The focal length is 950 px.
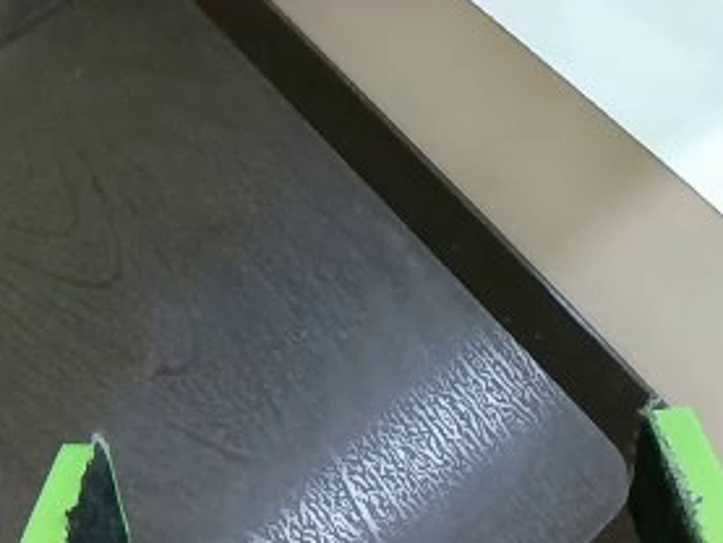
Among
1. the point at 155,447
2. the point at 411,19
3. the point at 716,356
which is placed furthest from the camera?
the point at 411,19

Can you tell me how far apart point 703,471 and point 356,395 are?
10.71 inches

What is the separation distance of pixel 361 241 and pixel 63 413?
0.483 ft

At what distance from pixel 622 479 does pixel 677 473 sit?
281 millimetres

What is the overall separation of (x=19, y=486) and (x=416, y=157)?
21.8 cm

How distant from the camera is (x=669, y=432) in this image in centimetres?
13.1

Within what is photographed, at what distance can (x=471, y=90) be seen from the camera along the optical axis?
449mm

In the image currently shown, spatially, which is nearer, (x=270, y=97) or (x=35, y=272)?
(x=35, y=272)

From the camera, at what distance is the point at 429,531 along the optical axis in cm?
37.5

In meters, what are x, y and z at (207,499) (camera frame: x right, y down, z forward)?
(-0.061, 0.093, 0.371)

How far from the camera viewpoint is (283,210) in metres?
0.414

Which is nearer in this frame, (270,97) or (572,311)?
(572,311)

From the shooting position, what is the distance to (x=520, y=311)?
40.0 cm

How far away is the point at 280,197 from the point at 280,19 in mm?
82

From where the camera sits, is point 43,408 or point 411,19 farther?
point 411,19

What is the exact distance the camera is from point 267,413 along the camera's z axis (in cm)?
38.4

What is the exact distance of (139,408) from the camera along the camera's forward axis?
0.380 m

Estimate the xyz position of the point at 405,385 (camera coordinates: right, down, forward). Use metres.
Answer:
(0.019, 0.048, 0.394)

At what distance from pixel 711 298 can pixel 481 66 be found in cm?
15.9

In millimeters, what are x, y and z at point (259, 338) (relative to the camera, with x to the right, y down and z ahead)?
(-42, 28, 394)

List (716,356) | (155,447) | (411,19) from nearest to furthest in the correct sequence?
(155,447) → (716,356) → (411,19)

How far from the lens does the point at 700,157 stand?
451mm

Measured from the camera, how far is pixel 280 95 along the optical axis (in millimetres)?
431
